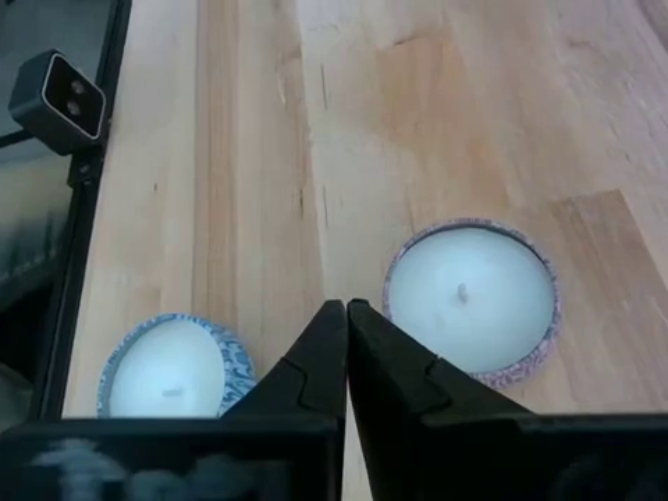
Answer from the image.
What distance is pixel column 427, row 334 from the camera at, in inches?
6 in.
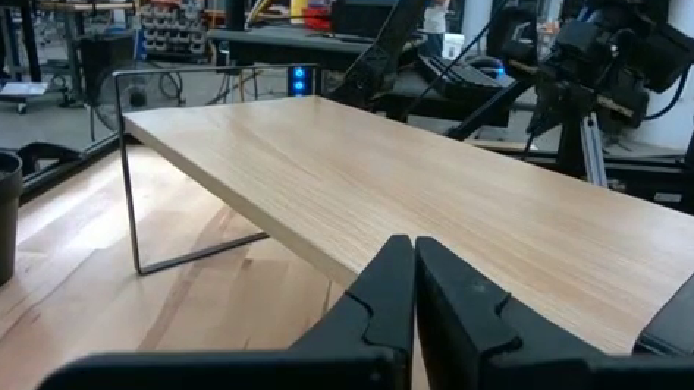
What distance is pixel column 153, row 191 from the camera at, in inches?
19 in.
